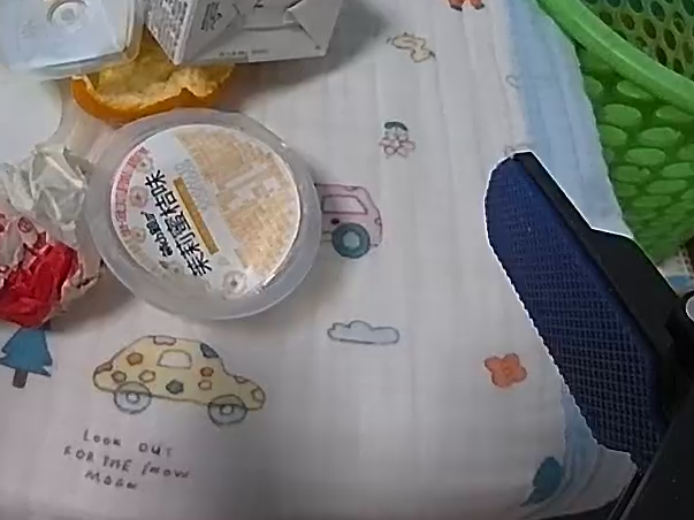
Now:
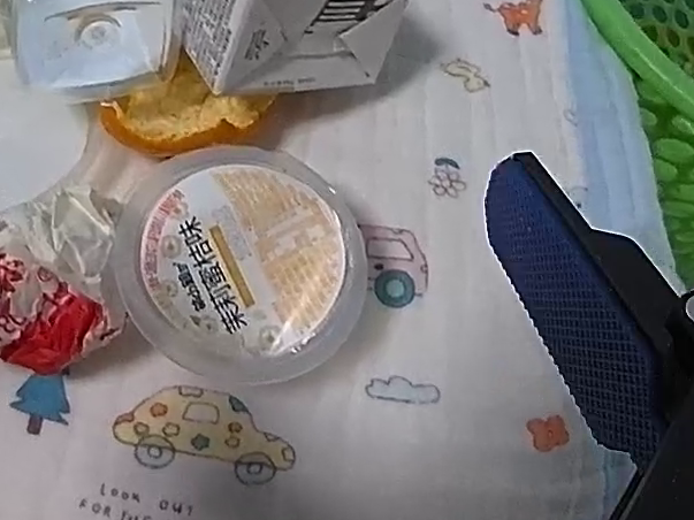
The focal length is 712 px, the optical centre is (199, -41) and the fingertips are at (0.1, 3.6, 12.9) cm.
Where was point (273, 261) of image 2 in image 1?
[234, 211]
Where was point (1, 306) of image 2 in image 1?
out of view
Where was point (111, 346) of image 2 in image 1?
[88, 296]
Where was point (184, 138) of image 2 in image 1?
[149, 106]
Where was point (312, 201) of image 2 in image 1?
[267, 156]
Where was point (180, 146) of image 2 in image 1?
[145, 111]
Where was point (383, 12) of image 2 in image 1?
out of view
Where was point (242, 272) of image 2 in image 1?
[205, 221]
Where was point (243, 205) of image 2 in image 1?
[203, 159]
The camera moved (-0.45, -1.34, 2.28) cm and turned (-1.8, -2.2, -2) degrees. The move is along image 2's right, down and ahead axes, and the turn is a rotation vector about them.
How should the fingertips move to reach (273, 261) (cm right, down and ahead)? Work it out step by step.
Match in image 1: (234, 211)
Lens distortion: too large to triangulate
Depth ~ 18.0 cm
Right of the camera ~ 2.0 cm
Down from the camera ~ 8.2 cm
Offset = (right, down, depth) - fingertips = (2.0, 8.2, 18.0) - (0.1, 3.6, 12.9) = (1.9, 4.6, 5.1) cm
Between the fingers? no
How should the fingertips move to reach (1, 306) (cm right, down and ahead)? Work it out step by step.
Match in image 1: out of view, so can't triangulate
Depth ~ 16.0 cm
Right of the camera ~ -5.0 cm
Down from the camera ~ 8.8 cm
Offset = (right, down, depth) - fingertips = (-5.0, 8.8, 16.0) - (0.1, 3.6, 12.9) = (-5.1, 5.2, 3.1) cm
Between the fingers? no
